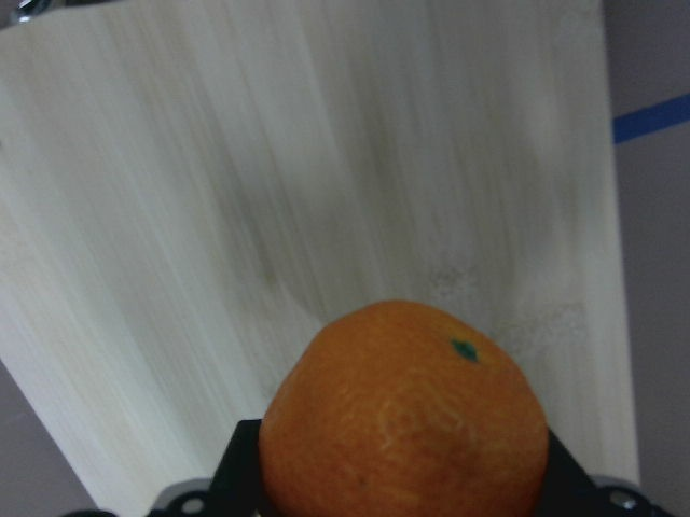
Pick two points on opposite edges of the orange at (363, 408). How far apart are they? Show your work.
Physical size: about 7.8 cm
Opposite edges: (268, 408), (541, 408)
Size in the image = 541 - 268 = 273 px
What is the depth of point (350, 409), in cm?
12.9
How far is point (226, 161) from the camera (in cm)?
16.5
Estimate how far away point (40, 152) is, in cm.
16.1
